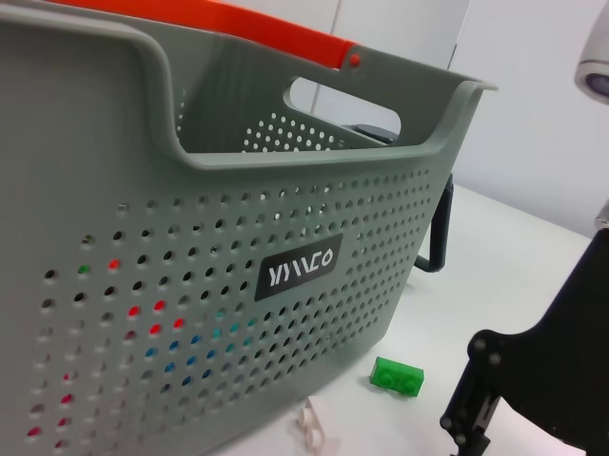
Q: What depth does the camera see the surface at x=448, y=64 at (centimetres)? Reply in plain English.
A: Measured from the camera, the surface at x=448, y=64 is 94 cm away.
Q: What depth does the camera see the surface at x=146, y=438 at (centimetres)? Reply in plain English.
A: Measured from the camera, the surface at x=146, y=438 is 24 cm away.
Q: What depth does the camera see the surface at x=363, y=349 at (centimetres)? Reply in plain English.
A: Measured from the camera, the surface at x=363, y=349 is 38 cm away.
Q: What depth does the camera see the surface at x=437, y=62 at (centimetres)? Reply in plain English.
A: Measured from the camera, the surface at x=437, y=62 is 89 cm away.
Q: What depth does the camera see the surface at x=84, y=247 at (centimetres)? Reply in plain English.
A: Measured from the camera, the surface at x=84, y=247 is 18 cm away.
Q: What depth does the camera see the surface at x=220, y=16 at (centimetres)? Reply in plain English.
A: Measured from the camera, the surface at x=220, y=16 is 48 cm away.
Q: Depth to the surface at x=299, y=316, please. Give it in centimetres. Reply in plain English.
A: The picture puts the surface at x=299, y=316 at a depth of 28 cm.
